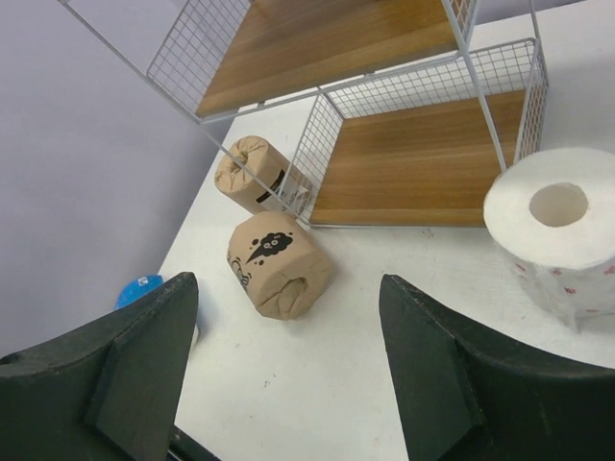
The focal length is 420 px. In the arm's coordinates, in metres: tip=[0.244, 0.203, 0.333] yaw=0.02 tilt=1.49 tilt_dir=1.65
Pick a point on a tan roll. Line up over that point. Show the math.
Tan roll: pixel (277, 263)
Spot straight below the gripper: (506, 418)
Offset right in the picture ≈ -0.193 m
Offset up in the picture ≈ 0.183 m
Picture right, in the arm's axes = (cos(yaw), sin(yaw)) = (cos(0.02), sin(0.02)) = (1.000, 0.020)
Picture up, in the arm's axes = (-sin(yaw), cos(yaw)) = (-0.020, 1.000)
Move = offset right * picture right + offset up * picture up = -0.193 * (1.000, 0.020) + 0.183 * (-0.020, 1.000) = (-0.197, 0.179) m
Target = tip + move = (0.244, 0.203) + (-0.197, 0.179) = (0.047, 0.382) m
Distance to move = sqrt((-0.197)^2 + 0.179^2) = 0.266 m
Lined up already (within 0.02 m)? 0.266 >= 0.02, so no
